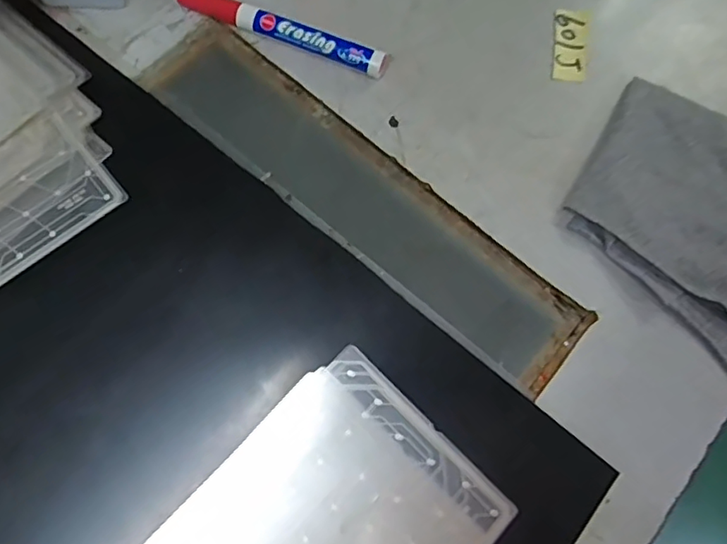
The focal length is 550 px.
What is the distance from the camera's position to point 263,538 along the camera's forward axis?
0.858 ft

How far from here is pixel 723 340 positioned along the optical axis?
30.8 centimetres

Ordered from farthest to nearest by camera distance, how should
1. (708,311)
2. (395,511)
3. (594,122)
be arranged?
(594,122) → (708,311) → (395,511)

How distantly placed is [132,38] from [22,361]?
0.234 meters

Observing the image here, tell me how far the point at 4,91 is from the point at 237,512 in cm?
25.4

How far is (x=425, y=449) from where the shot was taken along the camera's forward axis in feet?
0.908

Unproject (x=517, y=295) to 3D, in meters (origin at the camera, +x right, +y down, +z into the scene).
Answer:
(0.086, 0.012, 0.313)

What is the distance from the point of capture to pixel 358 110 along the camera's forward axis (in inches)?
13.34

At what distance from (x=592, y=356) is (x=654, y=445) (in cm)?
5.1

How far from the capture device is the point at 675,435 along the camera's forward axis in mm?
295

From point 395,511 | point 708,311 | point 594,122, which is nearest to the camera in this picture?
point 395,511

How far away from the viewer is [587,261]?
317mm

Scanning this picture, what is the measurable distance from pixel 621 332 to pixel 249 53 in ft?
0.918

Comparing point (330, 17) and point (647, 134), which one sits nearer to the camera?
point (647, 134)

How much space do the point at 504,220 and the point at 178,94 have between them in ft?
0.698

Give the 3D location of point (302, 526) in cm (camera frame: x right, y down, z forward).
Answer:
(-2.9, 11.8, 26.4)

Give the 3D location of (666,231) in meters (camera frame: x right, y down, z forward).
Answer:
(0.173, -0.024, 0.321)

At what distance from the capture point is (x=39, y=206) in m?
0.284

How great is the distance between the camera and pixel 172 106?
0.330m

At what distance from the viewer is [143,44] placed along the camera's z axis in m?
0.345

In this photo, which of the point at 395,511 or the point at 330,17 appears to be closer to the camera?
the point at 395,511

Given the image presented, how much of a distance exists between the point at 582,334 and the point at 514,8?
0.705 ft

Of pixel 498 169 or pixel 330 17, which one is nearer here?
pixel 498 169
